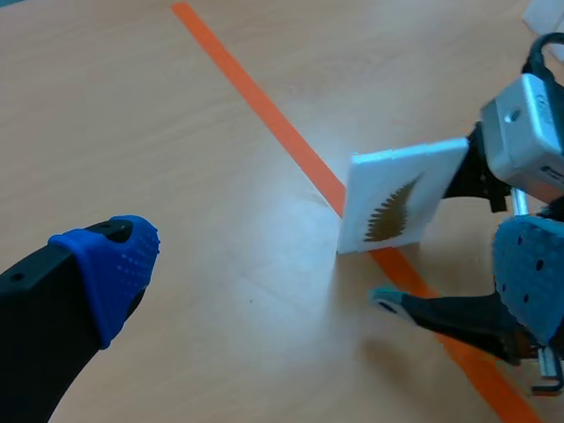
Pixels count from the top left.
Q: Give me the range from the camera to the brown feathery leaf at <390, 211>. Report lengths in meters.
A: 0.262 meters
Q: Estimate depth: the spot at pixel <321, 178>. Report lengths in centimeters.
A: 34.1 centimeters
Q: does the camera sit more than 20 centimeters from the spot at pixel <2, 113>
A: yes
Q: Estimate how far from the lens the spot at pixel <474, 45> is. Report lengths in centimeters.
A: 42.3 centimeters
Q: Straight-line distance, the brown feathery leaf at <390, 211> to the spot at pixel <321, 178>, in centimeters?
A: 9.1 centimeters
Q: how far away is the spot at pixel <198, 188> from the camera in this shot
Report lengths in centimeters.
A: 33.8 centimeters
